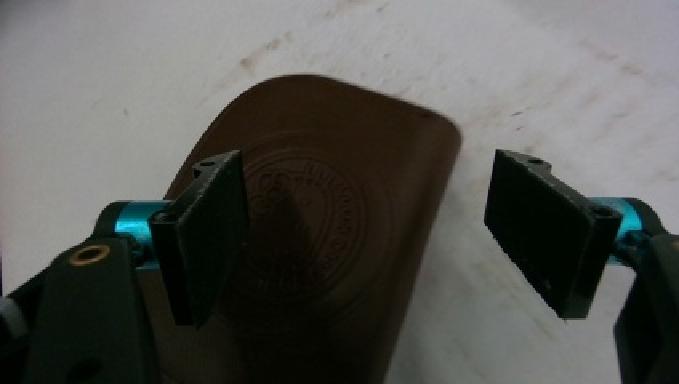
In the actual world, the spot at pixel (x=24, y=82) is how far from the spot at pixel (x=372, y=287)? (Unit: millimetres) about 255mm
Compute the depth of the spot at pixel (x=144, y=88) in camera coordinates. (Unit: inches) about 7.4in
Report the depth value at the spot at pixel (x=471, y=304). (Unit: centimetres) about 10.8cm
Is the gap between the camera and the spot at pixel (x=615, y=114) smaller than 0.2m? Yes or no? yes
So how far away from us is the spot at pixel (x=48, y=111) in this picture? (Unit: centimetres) about 19.7cm
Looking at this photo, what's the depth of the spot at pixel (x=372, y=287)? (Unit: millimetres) about 99mm
